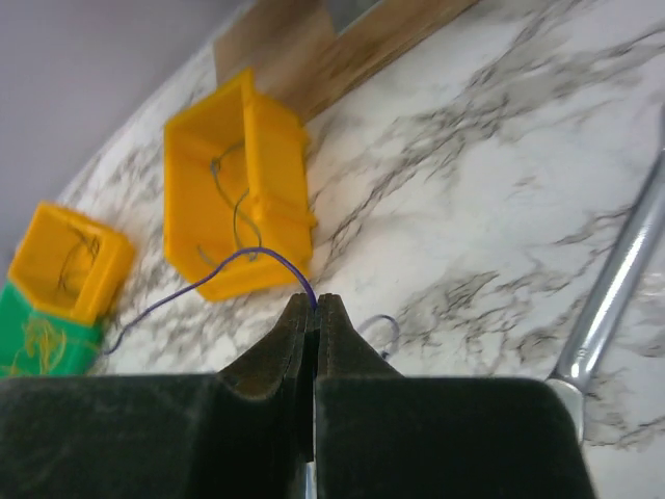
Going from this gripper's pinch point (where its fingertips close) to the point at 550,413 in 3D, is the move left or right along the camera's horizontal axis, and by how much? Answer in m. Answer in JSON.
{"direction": "right", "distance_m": 0.023}

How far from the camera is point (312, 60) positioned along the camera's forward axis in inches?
16.77

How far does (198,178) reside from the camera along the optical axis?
412 millimetres

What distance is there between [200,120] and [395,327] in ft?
0.873

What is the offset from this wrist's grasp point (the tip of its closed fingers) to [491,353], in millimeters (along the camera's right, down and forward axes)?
(108, 47, 116)

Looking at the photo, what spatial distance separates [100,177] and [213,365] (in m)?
0.457

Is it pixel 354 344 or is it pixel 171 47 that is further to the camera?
pixel 171 47

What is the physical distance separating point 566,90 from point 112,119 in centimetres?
67.4

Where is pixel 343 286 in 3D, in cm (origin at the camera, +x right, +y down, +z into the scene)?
(0.7, 2.9, 34.5)

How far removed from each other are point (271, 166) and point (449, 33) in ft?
0.632

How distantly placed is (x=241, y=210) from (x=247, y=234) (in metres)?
0.028

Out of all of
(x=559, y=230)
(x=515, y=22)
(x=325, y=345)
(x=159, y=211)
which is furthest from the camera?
(x=159, y=211)

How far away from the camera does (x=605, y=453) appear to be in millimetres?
219

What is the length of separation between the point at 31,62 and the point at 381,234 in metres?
0.578

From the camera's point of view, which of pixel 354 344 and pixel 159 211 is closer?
pixel 354 344

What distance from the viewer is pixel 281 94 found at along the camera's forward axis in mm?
442

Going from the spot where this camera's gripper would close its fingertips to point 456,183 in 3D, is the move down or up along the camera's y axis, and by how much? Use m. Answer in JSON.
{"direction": "up", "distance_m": 0.072}

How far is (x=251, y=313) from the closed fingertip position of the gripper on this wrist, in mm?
262

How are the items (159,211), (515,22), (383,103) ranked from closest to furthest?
(515,22) → (383,103) → (159,211)

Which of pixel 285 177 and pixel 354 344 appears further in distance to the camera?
pixel 285 177

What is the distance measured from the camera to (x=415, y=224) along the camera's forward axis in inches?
12.67

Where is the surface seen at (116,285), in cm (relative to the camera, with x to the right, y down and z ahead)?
(-29.3, 4.5, 54.4)

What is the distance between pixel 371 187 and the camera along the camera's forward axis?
1.165ft

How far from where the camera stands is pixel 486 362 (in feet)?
0.870

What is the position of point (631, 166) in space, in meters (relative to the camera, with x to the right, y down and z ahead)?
(0.182, -0.052, 0.247)

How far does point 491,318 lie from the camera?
0.888 ft

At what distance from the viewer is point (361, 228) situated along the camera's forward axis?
0.350 m
